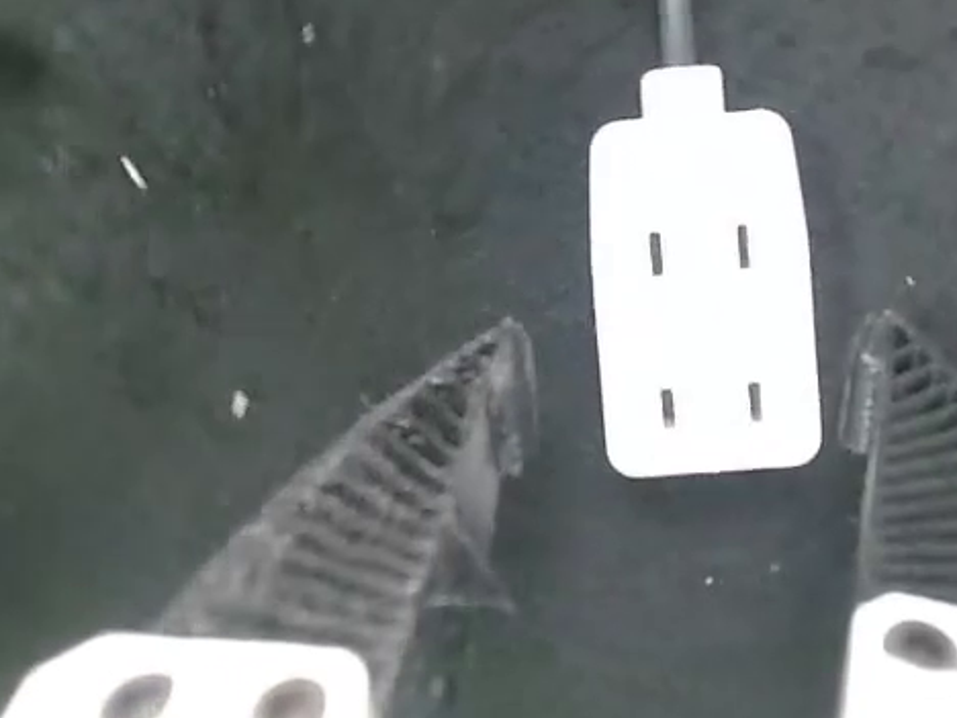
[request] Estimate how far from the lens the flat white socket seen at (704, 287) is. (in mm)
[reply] 128 millimeters from the camera.
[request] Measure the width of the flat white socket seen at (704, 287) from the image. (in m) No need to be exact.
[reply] I'd say 0.03 meters.
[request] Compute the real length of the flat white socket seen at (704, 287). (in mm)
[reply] 56 millimeters.
